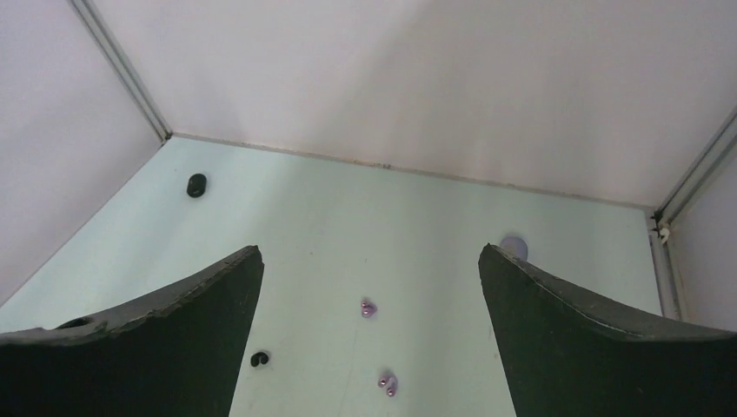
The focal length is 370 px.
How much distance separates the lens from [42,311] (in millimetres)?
671

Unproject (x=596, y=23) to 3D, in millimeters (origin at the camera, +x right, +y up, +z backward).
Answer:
(312, 258, -513)

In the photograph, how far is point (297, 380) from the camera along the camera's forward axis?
55.1 cm

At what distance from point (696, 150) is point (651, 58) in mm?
190

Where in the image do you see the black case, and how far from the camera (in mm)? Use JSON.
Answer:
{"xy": [197, 184], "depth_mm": 823}

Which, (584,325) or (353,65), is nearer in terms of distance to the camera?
(584,325)

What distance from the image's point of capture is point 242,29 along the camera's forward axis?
70.3cm

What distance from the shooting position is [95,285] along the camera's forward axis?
0.698 metres

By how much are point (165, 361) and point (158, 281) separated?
71.3 centimetres

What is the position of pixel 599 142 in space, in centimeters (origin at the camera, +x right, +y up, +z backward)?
(39.3, 11.6, -64.1)

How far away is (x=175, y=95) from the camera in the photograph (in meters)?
0.902

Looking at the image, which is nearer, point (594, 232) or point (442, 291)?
point (442, 291)

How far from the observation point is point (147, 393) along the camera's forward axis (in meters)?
0.074

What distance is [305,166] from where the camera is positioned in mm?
858

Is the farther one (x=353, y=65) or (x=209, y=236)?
(x=209, y=236)

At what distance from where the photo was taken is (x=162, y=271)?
703mm

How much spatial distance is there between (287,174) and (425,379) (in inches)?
20.57

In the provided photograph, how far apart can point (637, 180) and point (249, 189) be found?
766 millimetres
